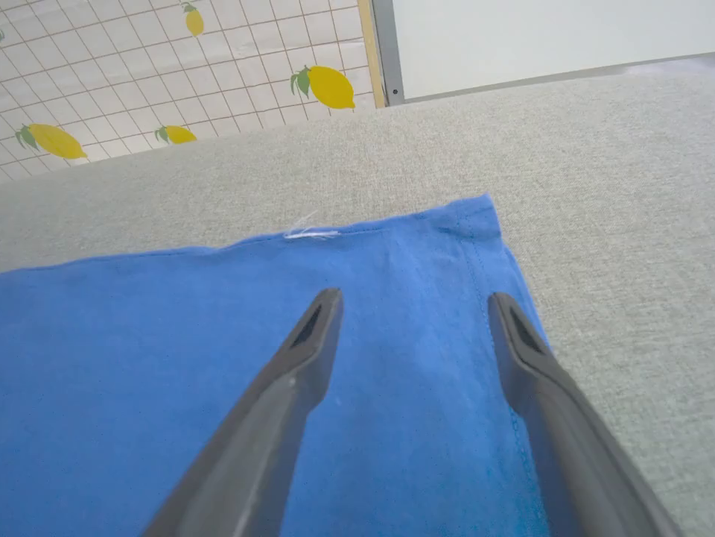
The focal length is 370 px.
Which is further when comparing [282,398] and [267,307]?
[267,307]

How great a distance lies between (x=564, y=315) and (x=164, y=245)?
0.198m

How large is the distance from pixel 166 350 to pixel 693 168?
27.8 centimetres

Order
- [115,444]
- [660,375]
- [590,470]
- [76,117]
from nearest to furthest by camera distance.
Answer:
[590,470], [660,375], [115,444], [76,117]

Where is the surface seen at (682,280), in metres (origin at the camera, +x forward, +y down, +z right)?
(0.134, 0.005, 0.133)

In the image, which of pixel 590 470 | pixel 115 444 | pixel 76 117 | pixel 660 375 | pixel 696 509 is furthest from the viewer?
pixel 76 117

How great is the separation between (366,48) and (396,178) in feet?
1.952

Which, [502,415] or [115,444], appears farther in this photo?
[115,444]

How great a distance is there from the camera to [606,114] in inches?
9.15

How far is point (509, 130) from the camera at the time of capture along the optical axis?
0.770ft

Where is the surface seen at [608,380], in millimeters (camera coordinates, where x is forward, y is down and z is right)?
(114, 38, 84)

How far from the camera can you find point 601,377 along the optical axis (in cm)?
11.5

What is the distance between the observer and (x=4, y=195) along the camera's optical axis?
1.007 ft

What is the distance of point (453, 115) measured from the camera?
26.5 cm

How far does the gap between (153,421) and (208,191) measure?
0.148 meters

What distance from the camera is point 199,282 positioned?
0.178 meters

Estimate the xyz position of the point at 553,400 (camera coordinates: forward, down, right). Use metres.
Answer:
(0.070, 0.027, 0.040)

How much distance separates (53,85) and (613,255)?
0.963 meters

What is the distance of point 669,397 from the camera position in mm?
107

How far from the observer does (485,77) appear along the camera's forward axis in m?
0.871

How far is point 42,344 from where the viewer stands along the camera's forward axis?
17.0 centimetres

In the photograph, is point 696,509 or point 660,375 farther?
point 660,375
